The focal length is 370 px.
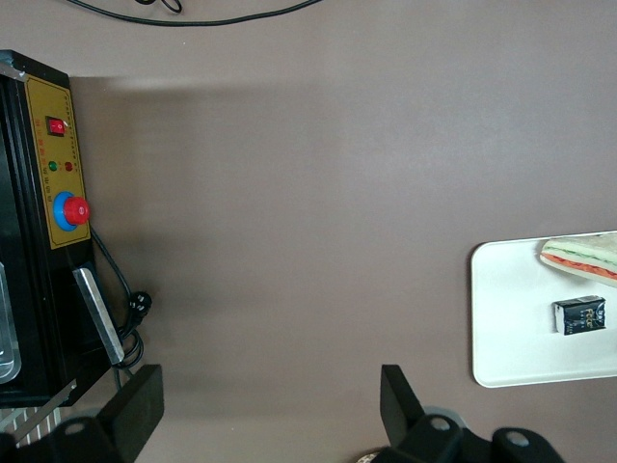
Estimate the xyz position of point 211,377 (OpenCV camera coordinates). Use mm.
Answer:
(-167, 237, 625)

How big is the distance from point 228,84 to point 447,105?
0.338m

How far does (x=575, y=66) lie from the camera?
576 millimetres

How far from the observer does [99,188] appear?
568 mm

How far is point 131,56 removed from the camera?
1.794 ft

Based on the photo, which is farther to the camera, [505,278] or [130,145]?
[505,278]

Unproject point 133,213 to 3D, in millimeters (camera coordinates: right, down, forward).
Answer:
(-276, -36, 578)

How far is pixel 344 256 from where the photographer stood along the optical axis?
1.985 feet

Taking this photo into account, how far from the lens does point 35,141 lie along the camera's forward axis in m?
0.446

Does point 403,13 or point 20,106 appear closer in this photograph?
point 20,106

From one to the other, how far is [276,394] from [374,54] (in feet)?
1.867

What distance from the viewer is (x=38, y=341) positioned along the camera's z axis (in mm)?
447

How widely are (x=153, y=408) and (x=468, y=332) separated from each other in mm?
606

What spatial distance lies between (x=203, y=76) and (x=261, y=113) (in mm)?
100

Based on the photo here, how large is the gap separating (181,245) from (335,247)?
24.3 centimetres

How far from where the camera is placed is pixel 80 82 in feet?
1.798

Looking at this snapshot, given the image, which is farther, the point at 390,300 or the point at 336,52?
the point at 390,300

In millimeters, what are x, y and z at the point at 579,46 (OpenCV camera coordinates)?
(413, -291, 572)

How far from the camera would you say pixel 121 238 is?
1.912 feet

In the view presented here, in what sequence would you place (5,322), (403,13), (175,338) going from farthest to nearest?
(175,338) → (403,13) → (5,322)

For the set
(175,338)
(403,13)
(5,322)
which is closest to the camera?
(5,322)

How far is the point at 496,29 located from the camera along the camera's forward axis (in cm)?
56.2

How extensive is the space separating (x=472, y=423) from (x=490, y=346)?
14.9 cm
